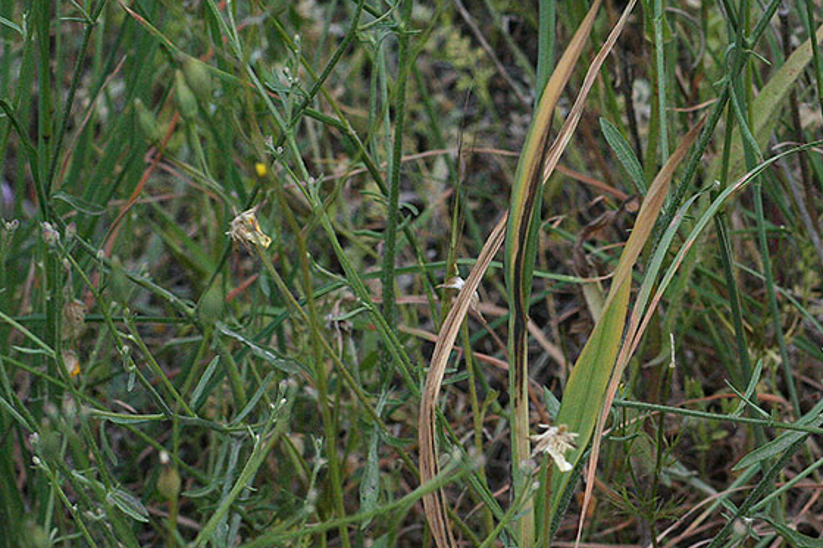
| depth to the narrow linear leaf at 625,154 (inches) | 22.0 |
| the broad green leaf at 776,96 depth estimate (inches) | 24.4 |
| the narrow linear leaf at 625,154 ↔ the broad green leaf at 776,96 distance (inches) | 3.4 |
